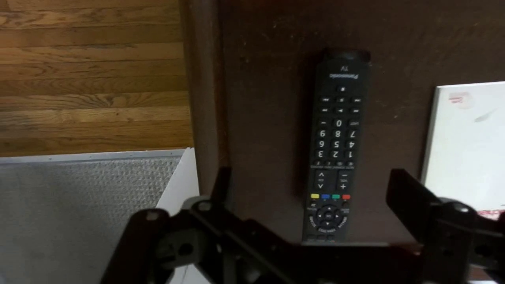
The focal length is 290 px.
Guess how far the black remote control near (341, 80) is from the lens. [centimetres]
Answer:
26.2 cm
